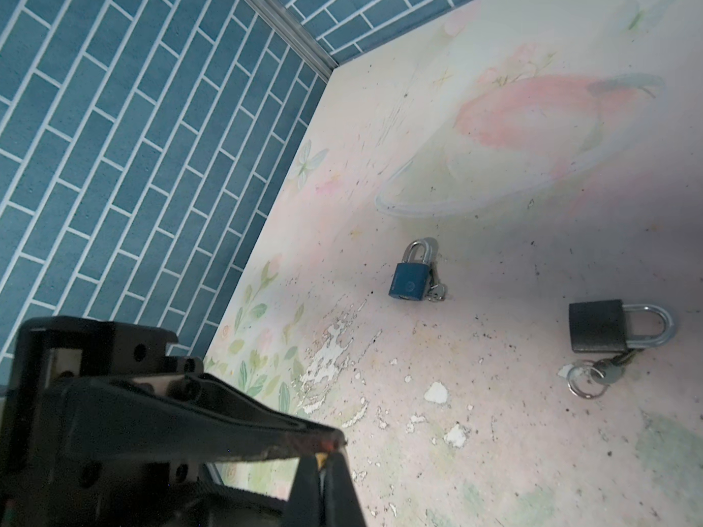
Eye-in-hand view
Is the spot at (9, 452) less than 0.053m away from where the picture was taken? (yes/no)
no
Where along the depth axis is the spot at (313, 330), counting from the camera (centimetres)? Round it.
~45cm
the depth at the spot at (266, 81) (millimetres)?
~720mm
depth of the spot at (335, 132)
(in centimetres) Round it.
~62cm
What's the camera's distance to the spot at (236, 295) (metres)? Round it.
~0.66m
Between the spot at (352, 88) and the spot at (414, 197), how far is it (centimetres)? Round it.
~33cm
